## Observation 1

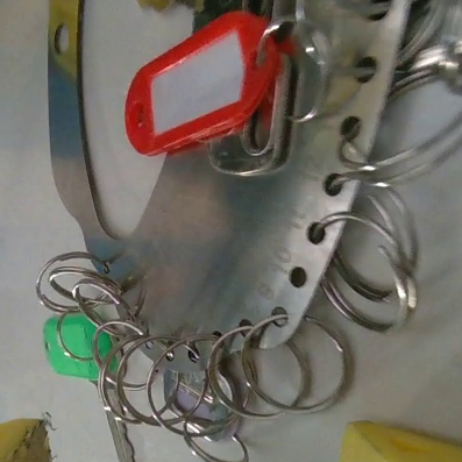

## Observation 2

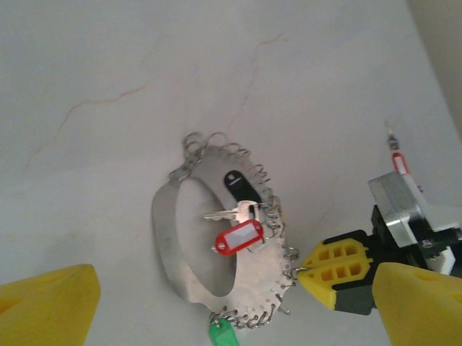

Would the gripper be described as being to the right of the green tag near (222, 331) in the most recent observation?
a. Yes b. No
a. Yes
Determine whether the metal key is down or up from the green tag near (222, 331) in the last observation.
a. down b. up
b. up
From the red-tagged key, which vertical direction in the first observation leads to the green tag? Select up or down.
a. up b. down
b. down
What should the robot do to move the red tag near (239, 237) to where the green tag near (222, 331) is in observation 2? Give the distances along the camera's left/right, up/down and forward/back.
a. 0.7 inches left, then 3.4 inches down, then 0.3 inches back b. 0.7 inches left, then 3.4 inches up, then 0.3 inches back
a. 0.7 inches left, then 3.4 inches down, then 0.3 inches back
